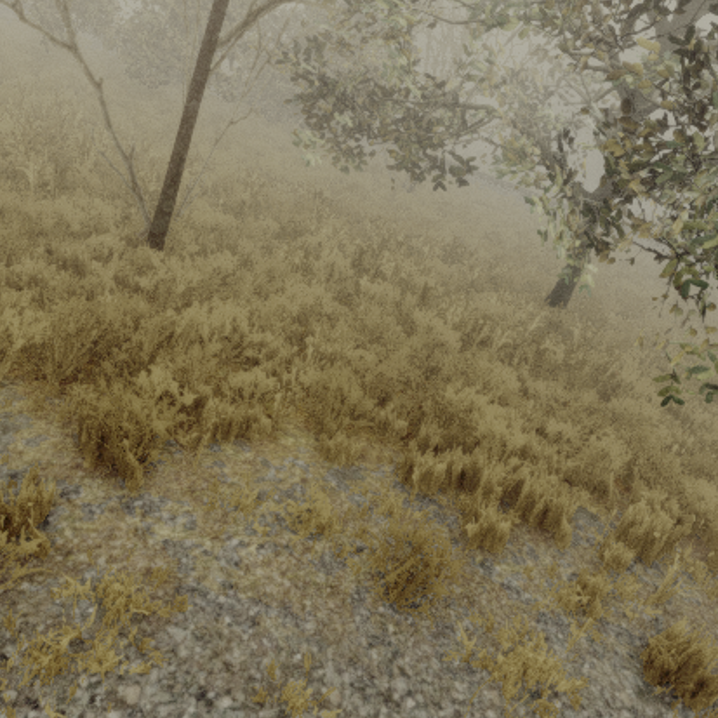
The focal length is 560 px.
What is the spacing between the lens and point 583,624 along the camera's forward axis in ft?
13.3

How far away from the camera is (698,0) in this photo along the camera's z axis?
818 centimetres

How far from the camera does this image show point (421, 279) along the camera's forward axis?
882cm

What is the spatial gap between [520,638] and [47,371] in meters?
3.91

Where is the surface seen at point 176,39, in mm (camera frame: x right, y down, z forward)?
(-4817, -8538, 14630)

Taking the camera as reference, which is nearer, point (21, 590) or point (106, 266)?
point (21, 590)

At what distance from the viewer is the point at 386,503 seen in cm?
441

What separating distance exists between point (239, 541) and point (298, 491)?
0.70 metres

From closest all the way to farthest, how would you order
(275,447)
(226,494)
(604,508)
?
(226,494)
(275,447)
(604,508)

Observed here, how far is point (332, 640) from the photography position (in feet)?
11.0

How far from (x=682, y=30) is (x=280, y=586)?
10.1 meters

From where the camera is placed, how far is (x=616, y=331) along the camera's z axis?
10.9 m

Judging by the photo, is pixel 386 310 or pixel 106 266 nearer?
pixel 106 266

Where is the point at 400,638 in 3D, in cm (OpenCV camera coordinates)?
(27, 170, 352)

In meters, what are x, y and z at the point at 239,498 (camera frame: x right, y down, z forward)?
(-0.82, 0.95, 3.99)

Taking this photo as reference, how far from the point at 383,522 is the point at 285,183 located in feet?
31.5

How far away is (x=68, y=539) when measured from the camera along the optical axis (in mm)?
3385

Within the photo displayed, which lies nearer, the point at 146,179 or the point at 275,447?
the point at 275,447

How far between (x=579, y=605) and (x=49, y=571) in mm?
3495

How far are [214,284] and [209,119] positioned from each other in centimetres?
1205

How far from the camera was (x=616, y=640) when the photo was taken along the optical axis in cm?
408

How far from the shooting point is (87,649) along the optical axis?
9.55 feet

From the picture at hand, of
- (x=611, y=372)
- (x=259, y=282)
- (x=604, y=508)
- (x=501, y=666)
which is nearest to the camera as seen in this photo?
(x=501, y=666)
